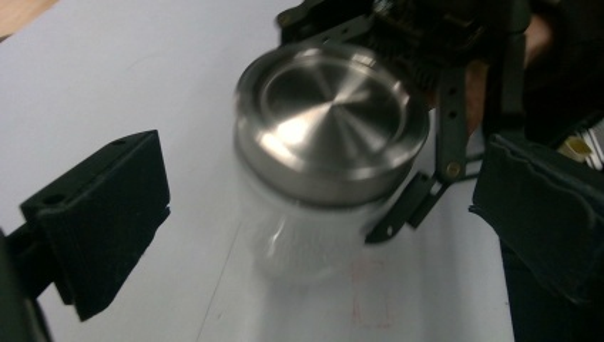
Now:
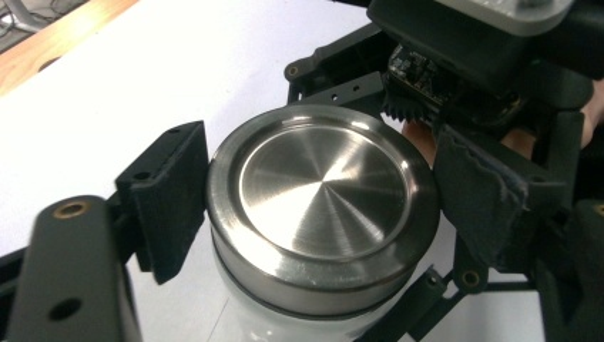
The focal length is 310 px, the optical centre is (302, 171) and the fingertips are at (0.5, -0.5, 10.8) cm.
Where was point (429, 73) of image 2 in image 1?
[409, 12]
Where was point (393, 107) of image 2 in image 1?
[378, 46]
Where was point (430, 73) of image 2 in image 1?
[410, 12]
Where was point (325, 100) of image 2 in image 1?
[319, 43]
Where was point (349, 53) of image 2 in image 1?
[334, 1]
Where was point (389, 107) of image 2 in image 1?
[375, 46]
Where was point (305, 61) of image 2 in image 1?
[295, 10]
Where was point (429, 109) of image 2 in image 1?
[409, 43]
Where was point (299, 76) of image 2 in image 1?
[291, 23]
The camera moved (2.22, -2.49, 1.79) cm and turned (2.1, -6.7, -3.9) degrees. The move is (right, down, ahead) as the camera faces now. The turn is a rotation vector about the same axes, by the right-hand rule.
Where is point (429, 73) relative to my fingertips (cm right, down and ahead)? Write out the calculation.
Match in image 1: (409, 12)
Lens distortion: small
Corrected for the turn = (409, 12) rotated by (-2.1, 6.7, 3.9) degrees = (460, 28)
Shift in y = 28 − 73 = -45 px
Pixels from centre = 28 − 171 = -143 px
Depth = (focal length × move down − pixels from centre × move ahead) / shift = (310 × (-2.49) − (-143) × 1.79) / (-45) = (-771.9 − (-255.97)) / (-45) = -515.93 / (-45) = 11.5 cm
Right of the camera = (x − centre x) × depth / focal length = (429 − 302) × 11.5 / 310 = 4.7 cm
Down from the camera = (y − centre y) × depth / focal length = (73 − 171) × 11.5 / 310 = -3.6 cm
From the fingertips = (right, down, depth) − fingertips = (4.7, -3.6, 11.5) − (0.5, -0.5, 10.8) = (4.2, -3.1, 0.7) cm
Between the fingers? no
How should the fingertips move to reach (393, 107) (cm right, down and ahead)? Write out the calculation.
Match in image 1: (378, 46)
Lens distortion: small
Corrected for the turn = (378, 46) rotated by (-2.1, 6.7, 3.9) degrees = (425, 61)
Shift in y = 61 − 107 = -46 px
Pixels from centre = 61 − 171 = -110 px
Depth = (focal length × move down − pixels from centre × move ahead) / shift = (310 × (-2.49) − (-110) × 1.79) / (-46) = (-771.9 − (-196.9)) / (-46) = -575 / (-46) = 12.5 cm
Right of the camera = (x − centre x) × depth / focal length = (393 − 302) × 12.5 / 310 = 3.7 cm
Down from the camera = (y − centre y) × depth / focal length = (107 − 171) × 12.5 / 310 = -2.6 cm
From the fingertips = (right, down, depth) − fingertips = (3.7, -2.6, 12.5) − (0.5, -0.5, 10.8) = (3.2, -2.1, 1.7) cm
Between the fingers? no
